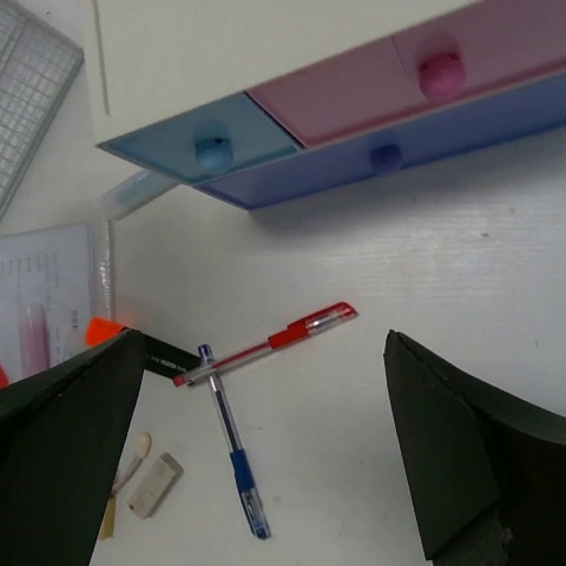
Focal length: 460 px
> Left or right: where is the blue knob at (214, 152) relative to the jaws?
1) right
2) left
2) left
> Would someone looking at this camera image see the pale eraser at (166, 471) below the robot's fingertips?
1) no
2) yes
2) yes
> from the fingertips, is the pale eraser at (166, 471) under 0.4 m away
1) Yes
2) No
1) Yes
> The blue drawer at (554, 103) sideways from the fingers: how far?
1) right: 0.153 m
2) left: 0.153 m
1) right: 0.153 m
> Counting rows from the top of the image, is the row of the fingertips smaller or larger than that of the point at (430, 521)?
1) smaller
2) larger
1) smaller
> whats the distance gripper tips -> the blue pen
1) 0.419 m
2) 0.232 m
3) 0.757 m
2) 0.232 m
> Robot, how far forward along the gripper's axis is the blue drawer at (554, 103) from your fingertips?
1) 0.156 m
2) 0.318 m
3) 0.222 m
1) 0.156 m
